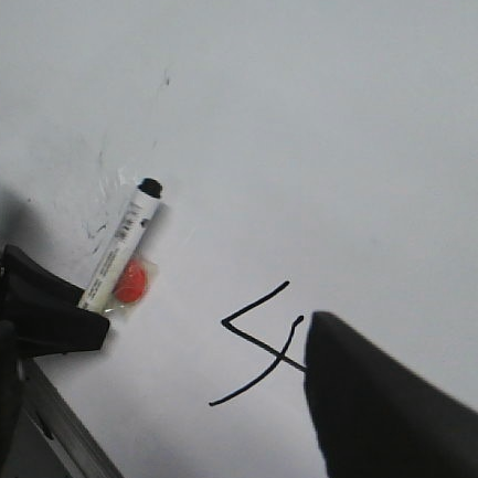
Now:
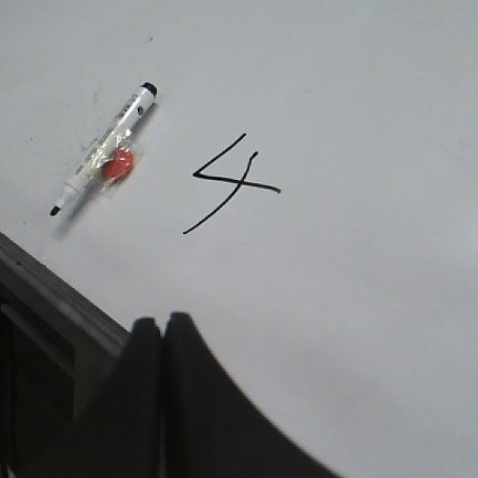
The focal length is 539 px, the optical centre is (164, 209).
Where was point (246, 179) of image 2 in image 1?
[288, 353]
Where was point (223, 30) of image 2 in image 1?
[264, 94]
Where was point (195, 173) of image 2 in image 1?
[225, 321]
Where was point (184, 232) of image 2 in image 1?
[211, 403]
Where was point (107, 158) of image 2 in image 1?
[118, 277]
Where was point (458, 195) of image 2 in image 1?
out of view
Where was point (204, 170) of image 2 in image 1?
[236, 320]
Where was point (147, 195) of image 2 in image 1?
[166, 334]
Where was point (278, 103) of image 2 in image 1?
[334, 246]
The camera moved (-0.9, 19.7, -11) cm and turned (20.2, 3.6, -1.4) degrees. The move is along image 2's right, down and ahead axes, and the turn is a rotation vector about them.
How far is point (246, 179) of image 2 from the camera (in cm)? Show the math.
Match in image 1: (288, 353)
Lens distortion: small
With the camera's turn undone = (288, 353) rotated by (-20.2, -3.6, 1.4) degrees = (265, 588)
Parallax in y = 588 - 179 = 409 px
Pixels from centre = 588 - 209 = 379 px
Depth = (focal length × move down - pixels from centre × move ahead) / parallax = (539 × 19.7 - 379 × (-11)) / 409 = (10618.3 - (-4169)) / 409 = 14787.3 / 409 = 36.2 cm
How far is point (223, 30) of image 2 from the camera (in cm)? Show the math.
Match in image 1: (264, 94)
Lens distortion: small
With the camera's turn undone = (264, 94) rotated by (-20.2, -3.6, 1.4) degrees = (228, 288)
Parallax in y = 288 - 30 = 258 px
Pixels from centre = 288 - 209 = 79 px
Depth = (focal length × move down - pixels from centre × move ahead) / parallax = (539 × 19.7 - 79 × (-11)) / 258 = (10618.3 - (-869)) / 258 = 11487.3 / 258 = 44.5 cm
